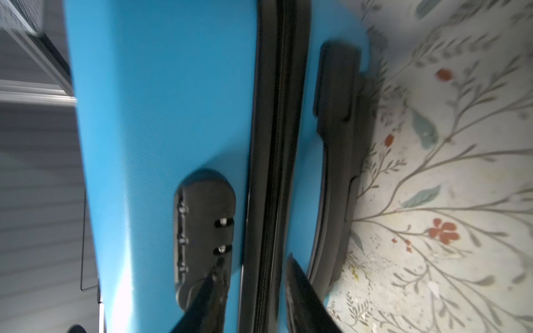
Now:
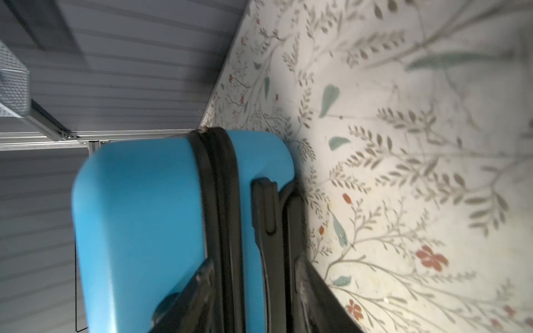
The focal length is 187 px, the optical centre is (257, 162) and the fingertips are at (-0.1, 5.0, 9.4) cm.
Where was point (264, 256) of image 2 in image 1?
[330, 147]
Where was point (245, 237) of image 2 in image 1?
[302, 129]
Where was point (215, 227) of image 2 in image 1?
[269, 90]
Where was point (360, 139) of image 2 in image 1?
out of view
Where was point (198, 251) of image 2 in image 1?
[243, 121]
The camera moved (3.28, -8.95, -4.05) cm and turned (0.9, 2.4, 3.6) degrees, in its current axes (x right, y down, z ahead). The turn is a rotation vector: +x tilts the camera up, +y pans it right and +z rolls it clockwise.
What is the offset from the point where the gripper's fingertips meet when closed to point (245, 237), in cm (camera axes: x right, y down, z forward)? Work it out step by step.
Match in image 1: (302, 129)
Lens distortion: small
Corrected for the turn = (302, 129) rotated by (-0.9, -2.4, -3.6) degrees = (292, 130)
Disparity in y = 130 - 237 = -107 px
Pixels from centre = 130 - 162 = -32 px
Depth = (focal length * move down - pixels from centre * move ahead) / disparity = (187 * (-8.95) - (-32) * (-4.05)) / (-107) = (-1673.65 - 129.6) / (-107) = -1803.25 / (-107) = 16.9 cm
Right of the camera ~ -1.1 cm
Down from the camera ~ 6.3 cm
From the fingertips = (right, down, depth) - fingertips = (-1.1, 6.3, 16.9) - (-0.1, 5.0, 9.4) = (-1.0, 1.3, 7.5) cm
If I closed now, would that point be between the fingertips? no
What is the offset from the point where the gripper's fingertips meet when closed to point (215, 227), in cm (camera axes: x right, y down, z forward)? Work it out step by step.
Match in image 1: (269, 90)
Lens distortion: small
Corrected for the turn = (269, 90) rotated by (-0.9, -2.4, -3.6) degrees = (257, 93)
Disparity in y = 93 - 227 = -134 px
Pixels from centre = 93 - 162 = -69 px
Depth = (focal length * move down - pixels from centre * move ahead) / disparity = (187 * (-8.95) - (-69) * (-4.05)) / (-134) = (-1673.65 - 279.45) / (-134) = -1953.1 / (-134) = 14.6 cm
Right of the camera ~ -3.3 cm
Down from the camera ~ 4.8 cm
From the fingertips = (right, down, depth) - fingertips = (-3.3, 4.8, 14.6) - (-0.1, 5.0, 9.4) = (-3.2, -0.2, 5.2) cm
If I closed now, would that point be between the fingertips? no
